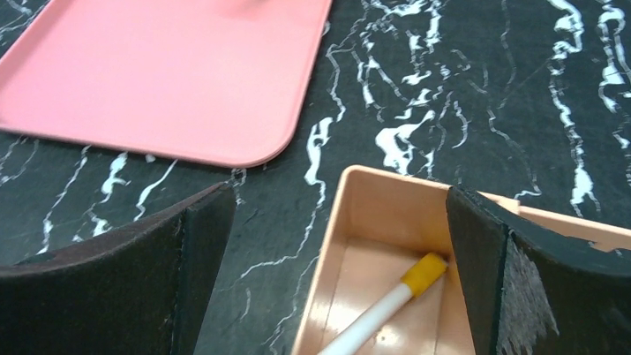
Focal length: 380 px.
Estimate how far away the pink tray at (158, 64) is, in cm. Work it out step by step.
True size: about 21.8 cm
Opposite edges: (43, 10), (316, 53)
Apparent size = sqrt((316 - 43)^2 + (53 - 10)^2) = 276 px
Depth = focal length * true size / apparent size = 380 * 21.8 / 276 = 30.0 cm
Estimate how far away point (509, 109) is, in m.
0.281
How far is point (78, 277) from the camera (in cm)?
6.6
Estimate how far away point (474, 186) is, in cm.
24.8
